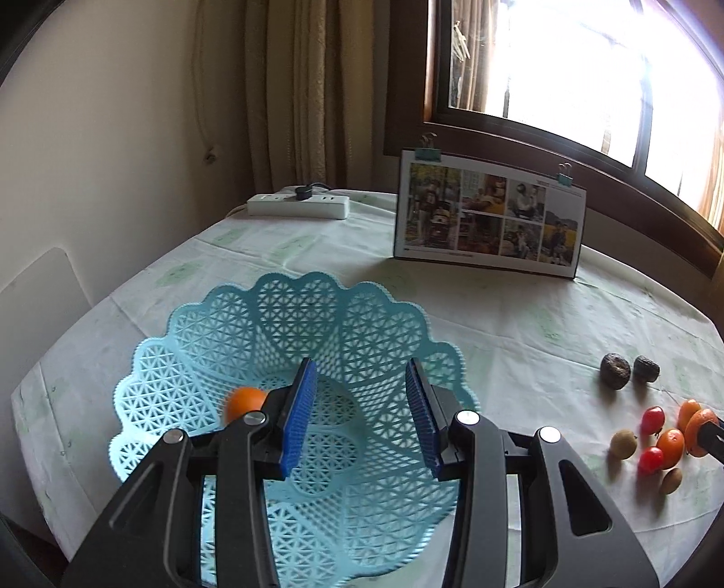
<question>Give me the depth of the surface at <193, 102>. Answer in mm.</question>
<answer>502 mm.</answer>
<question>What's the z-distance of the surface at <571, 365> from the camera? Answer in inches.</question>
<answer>8.4 in.</answer>
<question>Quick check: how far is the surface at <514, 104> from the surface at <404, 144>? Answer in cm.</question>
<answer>43.5 cm.</answer>
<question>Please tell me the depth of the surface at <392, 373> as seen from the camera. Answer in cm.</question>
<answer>18.9 cm.</answer>
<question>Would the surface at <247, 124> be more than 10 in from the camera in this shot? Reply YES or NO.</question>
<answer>YES.</answer>
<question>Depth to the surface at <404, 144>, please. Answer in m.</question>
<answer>0.725 m.</answer>
